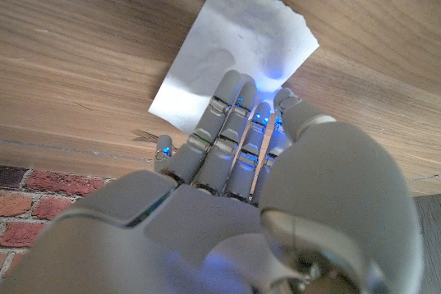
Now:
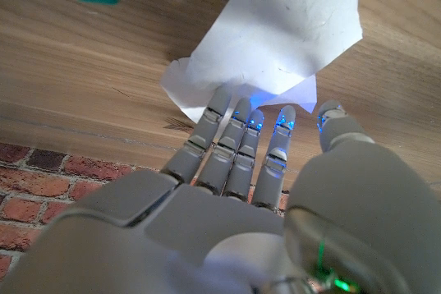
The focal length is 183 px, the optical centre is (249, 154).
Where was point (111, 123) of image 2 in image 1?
[76, 136]
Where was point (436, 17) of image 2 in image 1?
[365, 44]
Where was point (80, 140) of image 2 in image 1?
[42, 153]
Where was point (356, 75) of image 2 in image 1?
[309, 90]
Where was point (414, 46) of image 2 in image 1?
[353, 67]
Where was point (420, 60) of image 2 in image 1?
[360, 78]
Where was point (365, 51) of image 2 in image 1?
[313, 71]
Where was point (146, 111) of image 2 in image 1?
[112, 124]
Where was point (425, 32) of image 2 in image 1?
[359, 56]
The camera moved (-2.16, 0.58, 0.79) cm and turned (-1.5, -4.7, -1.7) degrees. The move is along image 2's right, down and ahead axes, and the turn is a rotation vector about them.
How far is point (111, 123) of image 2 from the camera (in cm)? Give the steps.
In image 1: (76, 136)
Lens distortion: small
Without the rotation = (76, 136) rotated by (1.5, 4.7, 1.7) degrees = (103, 128)
Disparity in x = 103 − 111 = -8 px, too small to triangulate
Estimated depth ≈ 32.7 cm
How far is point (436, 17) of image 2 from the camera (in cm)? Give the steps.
In image 1: (365, 44)
Lens distortion: small, but non-square pixels can throw off triangulation
Estimated depth ≈ 11.8 cm
